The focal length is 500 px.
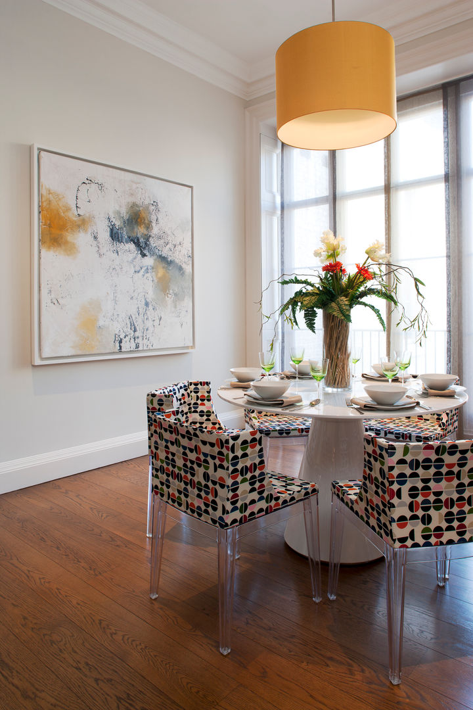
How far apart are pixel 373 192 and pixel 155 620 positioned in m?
3.74

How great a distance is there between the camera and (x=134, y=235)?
12.3 feet

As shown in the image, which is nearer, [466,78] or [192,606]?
[192,606]

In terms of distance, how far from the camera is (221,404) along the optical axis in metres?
4.75

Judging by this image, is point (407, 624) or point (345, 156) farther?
point (345, 156)

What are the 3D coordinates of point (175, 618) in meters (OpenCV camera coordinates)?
(-0.22, 0.96, 1.84)

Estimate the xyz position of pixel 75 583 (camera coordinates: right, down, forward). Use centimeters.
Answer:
(-66, 94, 207)

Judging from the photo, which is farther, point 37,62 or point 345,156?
point 345,156

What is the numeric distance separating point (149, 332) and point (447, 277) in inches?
92.7

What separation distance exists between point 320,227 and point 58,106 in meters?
2.46

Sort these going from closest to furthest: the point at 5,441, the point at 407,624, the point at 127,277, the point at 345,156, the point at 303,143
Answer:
the point at 407,624 → the point at 303,143 → the point at 5,441 → the point at 127,277 → the point at 345,156

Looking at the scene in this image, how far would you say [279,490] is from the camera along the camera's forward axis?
186cm

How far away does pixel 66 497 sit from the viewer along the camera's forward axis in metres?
3.02

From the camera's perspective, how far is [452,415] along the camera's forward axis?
2.69 metres

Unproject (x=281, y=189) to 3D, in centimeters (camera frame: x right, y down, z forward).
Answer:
(44, -163, 496)

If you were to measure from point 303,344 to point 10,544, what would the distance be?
5.54 ft

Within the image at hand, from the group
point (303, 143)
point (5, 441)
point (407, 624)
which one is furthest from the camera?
point (5, 441)

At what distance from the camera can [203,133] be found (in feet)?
14.5

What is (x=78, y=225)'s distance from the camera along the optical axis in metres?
3.40

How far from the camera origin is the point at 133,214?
3754 mm

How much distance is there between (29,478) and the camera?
321 cm

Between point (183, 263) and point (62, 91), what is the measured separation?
1.48 m

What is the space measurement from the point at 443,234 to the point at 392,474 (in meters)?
3.04
